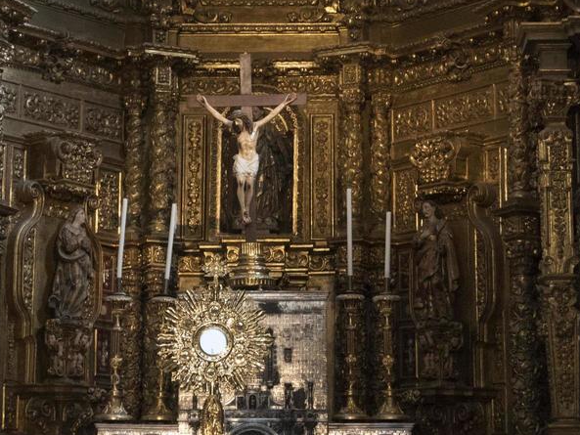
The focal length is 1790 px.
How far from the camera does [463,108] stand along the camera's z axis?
16.3 meters

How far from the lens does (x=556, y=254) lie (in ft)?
46.1

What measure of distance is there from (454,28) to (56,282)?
4.31 metres

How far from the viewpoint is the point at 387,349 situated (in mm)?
15871

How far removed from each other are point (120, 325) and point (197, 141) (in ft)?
6.60

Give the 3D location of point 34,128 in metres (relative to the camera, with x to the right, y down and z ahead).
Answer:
(-2.29, -0.80, 15.95)

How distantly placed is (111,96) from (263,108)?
1447mm

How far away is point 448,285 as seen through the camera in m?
15.9

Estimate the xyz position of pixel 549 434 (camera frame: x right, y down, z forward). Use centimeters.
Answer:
(197, 165, 1373)

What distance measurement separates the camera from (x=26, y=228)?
15599 mm

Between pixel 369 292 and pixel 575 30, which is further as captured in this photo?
pixel 369 292

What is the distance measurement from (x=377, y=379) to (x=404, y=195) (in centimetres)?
179

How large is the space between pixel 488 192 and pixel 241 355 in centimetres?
338

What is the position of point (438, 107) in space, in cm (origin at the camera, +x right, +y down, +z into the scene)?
(137, -102, 1659)

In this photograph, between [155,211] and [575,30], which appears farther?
[155,211]

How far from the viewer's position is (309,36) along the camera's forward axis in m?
17.3

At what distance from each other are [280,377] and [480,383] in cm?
174

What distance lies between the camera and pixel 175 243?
54.7 feet

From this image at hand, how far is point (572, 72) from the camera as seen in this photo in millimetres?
14288

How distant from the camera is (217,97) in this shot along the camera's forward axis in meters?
16.4
